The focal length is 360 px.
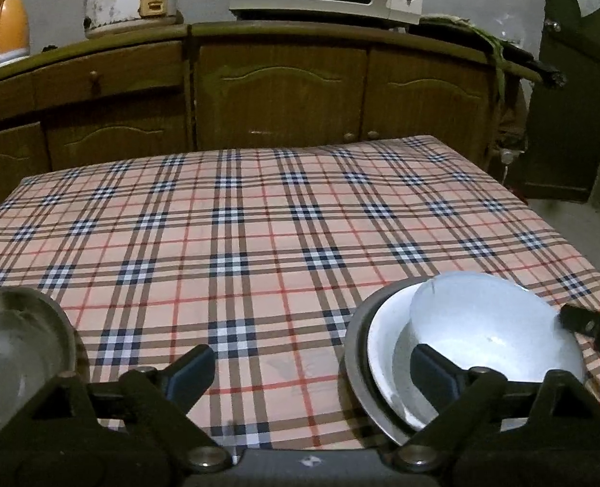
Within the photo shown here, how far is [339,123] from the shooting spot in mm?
768

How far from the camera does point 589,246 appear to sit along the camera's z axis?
4.301 feet

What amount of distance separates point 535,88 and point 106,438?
1.804 metres

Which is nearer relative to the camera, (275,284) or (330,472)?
(330,472)

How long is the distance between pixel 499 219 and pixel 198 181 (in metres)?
0.446

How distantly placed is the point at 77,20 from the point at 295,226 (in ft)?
3.827

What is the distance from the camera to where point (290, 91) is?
28.31 inches

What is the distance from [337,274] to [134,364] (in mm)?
206

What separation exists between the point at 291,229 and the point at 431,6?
3.728 ft

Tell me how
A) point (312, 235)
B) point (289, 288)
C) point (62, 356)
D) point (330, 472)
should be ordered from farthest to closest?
point (312, 235)
point (289, 288)
point (62, 356)
point (330, 472)

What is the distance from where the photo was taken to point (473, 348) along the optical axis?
23.3cm

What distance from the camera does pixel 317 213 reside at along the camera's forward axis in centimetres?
45.5

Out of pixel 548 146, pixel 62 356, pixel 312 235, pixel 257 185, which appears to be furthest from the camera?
pixel 548 146

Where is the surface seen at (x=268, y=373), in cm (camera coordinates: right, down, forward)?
(-2.3, 9.5, 25.1)

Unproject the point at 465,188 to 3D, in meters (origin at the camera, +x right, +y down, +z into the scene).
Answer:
(0.269, -0.094, 0.540)

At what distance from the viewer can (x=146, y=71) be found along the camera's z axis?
632 millimetres

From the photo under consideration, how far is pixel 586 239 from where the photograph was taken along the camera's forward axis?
1.355 metres

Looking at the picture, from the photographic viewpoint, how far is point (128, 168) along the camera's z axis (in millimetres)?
560

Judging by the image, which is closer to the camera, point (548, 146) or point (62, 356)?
point (62, 356)

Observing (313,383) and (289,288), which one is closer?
(313,383)

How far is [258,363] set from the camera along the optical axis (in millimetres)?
258

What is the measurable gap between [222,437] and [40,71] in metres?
0.822

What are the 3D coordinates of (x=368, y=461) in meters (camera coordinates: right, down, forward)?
(0.013, 0.041, 0.057)
